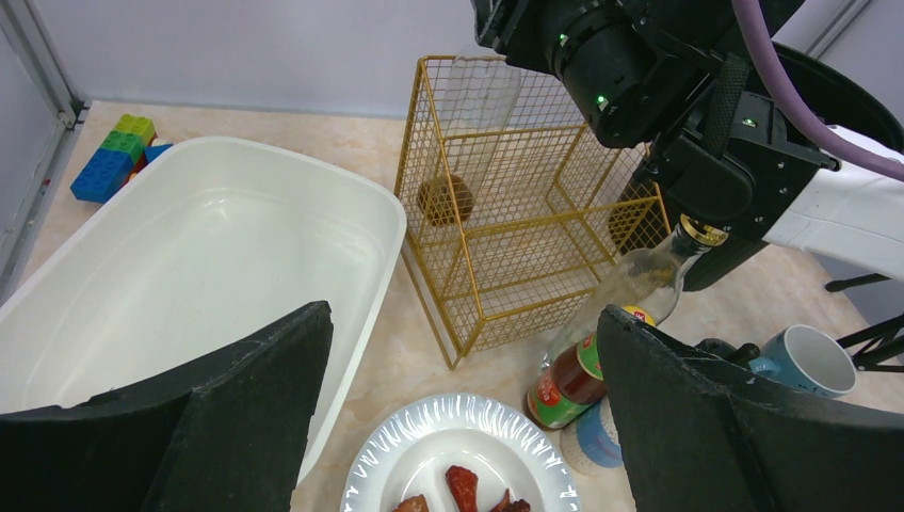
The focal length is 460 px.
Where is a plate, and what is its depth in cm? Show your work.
Position in the image: (456, 429)
Endpoints: (359, 452), (559, 452)
Size in pixels = 559 - 359 = 200 px
Real size: about 18.3 cm
Depth = focal length * real size / size in pixels = 460 * 18.3 / 200 = 42.1 cm
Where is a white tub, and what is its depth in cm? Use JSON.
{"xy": [246, 232], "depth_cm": 54.3}
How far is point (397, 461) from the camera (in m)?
0.404
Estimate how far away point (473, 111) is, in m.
0.431
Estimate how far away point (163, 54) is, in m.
0.620
